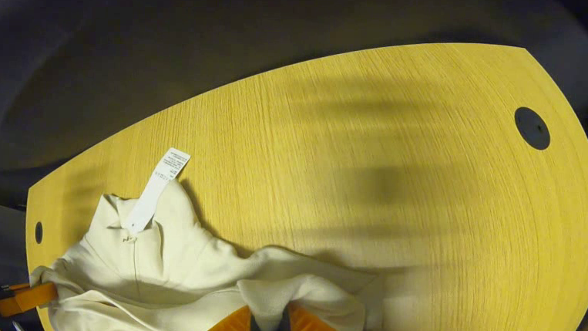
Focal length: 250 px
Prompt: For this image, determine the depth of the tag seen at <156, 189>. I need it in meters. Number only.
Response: 0.251

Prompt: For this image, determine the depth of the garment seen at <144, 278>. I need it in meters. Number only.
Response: 0.211

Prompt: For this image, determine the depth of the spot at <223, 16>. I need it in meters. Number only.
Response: 0.188

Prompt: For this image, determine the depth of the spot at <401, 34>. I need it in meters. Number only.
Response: 0.240

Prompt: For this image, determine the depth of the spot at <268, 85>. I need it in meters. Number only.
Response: 0.288

